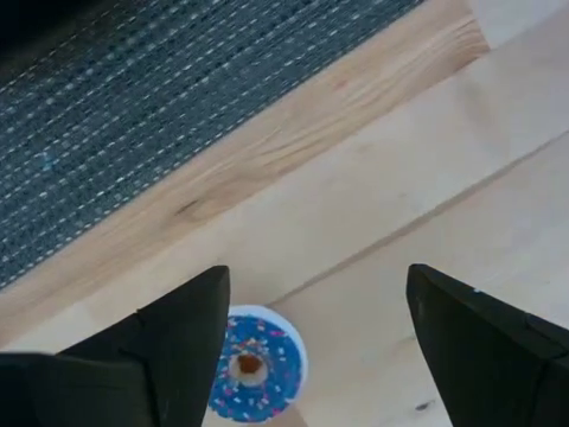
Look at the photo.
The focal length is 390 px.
[request] Guess how far the small purple donut at (249, 378) is from the lens. [cm] Roughly is fine.
[reply] 16 centimeters
[request] Is the surface at (301, 208) less than 40 centimeters away from where the picture was taken? (yes/no)
[reply] yes
[request] For this image, determine the depth of the surface at (44, 287). [cm] Roughly is fine.
[reply] 17 centimeters
